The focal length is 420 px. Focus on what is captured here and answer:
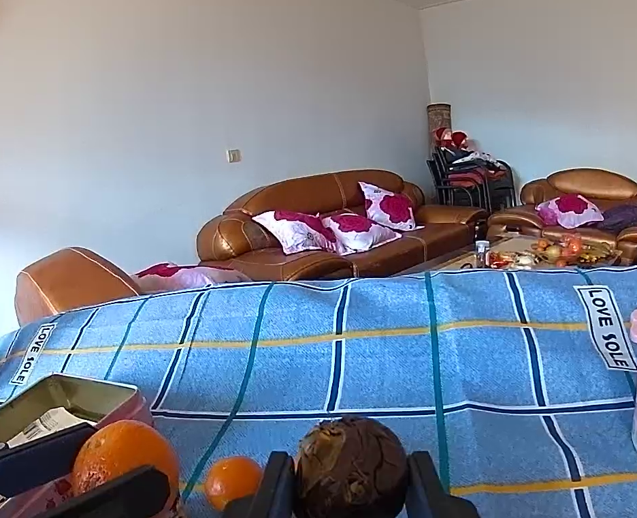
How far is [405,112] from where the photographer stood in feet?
13.205

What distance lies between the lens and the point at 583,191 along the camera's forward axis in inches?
118.07

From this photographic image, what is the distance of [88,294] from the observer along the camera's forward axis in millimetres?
1107

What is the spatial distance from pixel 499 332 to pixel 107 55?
271.6 centimetres

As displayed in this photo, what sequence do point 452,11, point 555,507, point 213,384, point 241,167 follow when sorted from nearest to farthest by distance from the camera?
point 555,507 < point 213,384 < point 241,167 < point 452,11

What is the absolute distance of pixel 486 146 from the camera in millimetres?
3969

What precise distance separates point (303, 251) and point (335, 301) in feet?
6.330

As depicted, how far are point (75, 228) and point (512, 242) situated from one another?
2.446 metres

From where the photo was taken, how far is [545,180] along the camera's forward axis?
3.346 meters

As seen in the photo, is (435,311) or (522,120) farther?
(522,120)

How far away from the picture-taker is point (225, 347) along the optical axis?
368 millimetres

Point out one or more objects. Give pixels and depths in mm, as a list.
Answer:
- brown fruit (352,478): 94 mm

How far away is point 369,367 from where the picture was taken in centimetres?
32.0

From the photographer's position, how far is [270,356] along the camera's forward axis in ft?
1.154

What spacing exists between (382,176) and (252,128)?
1177 mm

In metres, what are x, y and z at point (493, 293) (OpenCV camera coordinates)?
(0.151, 0.025, 0.340)

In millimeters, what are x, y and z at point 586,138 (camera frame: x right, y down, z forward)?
(2412, -1267, 3211)

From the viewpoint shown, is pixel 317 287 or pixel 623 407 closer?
pixel 623 407
